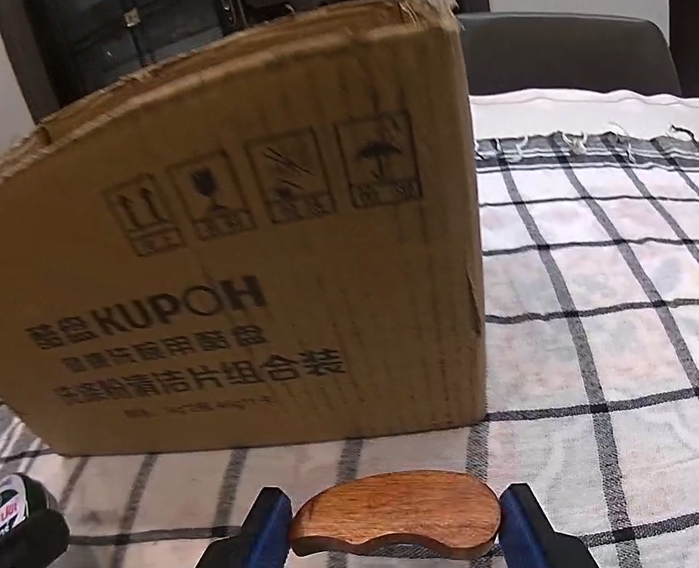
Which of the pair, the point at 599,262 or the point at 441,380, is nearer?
the point at 441,380

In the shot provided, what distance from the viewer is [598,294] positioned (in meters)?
0.223

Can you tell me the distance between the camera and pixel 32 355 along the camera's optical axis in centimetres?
15.9

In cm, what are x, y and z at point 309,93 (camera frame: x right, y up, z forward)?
(-0.9, 4.3, 9.8)

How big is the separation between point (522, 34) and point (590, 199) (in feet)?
1.365

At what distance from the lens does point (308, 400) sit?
0.553 ft

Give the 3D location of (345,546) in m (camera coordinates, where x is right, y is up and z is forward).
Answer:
(-0.002, -0.065, 0.103)

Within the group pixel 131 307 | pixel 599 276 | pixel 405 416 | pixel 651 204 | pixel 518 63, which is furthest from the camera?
pixel 518 63

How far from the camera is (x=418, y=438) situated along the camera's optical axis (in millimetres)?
180

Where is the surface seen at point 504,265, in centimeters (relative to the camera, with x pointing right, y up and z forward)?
(8.9, 1.3, 25.8)

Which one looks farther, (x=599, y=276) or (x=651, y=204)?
(x=651, y=204)

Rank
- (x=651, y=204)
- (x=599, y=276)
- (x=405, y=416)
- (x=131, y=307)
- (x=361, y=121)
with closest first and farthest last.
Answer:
(x=361, y=121) → (x=131, y=307) → (x=405, y=416) → (x=599, y=276) → (x=651, y=204)

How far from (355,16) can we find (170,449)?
230mm

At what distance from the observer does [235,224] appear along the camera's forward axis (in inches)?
4.75

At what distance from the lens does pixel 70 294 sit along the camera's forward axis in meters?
0.138

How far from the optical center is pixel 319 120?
103 millimetres

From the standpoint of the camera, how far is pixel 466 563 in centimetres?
13.3

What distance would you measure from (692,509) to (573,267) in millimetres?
154

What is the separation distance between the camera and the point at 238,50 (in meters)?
0.222

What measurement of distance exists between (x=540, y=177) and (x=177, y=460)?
319mm

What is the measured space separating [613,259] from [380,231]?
0.192 m

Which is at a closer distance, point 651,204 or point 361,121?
point 361,121

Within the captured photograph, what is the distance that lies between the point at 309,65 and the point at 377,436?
14.4 cm
